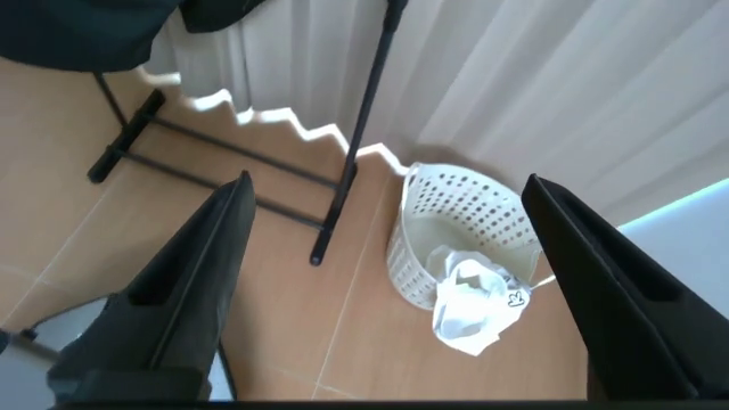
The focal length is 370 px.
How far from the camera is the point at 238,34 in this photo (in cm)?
106.4

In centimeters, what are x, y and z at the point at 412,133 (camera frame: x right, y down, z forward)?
(17.3, -25.2, 129.0)

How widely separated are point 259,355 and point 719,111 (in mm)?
1350

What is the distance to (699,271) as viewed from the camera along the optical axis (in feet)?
3.397

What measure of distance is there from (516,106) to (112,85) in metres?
1.416

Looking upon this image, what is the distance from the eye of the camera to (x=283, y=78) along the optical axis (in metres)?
1.241

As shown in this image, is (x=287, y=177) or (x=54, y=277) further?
(x=287, y=177)

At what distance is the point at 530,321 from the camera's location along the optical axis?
1.268m

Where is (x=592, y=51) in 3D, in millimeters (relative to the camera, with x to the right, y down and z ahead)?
(538, -362, 847)

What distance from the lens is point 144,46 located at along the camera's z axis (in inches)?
25.34

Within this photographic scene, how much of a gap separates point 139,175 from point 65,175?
21.6 centimetres

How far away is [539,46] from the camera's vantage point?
2.876 ft

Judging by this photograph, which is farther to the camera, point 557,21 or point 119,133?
point 119,133

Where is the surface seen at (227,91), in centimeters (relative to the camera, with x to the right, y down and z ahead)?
(-49.5, -41.1, 131.1)

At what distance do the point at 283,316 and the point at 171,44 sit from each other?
0.976 metres

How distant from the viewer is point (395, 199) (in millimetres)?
1374

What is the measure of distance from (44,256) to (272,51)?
0.897 metres

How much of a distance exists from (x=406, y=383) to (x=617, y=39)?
1.041 m

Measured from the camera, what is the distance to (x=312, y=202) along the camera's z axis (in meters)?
1.294

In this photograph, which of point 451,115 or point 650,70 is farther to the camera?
point 451,115

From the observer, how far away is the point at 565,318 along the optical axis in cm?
129.6
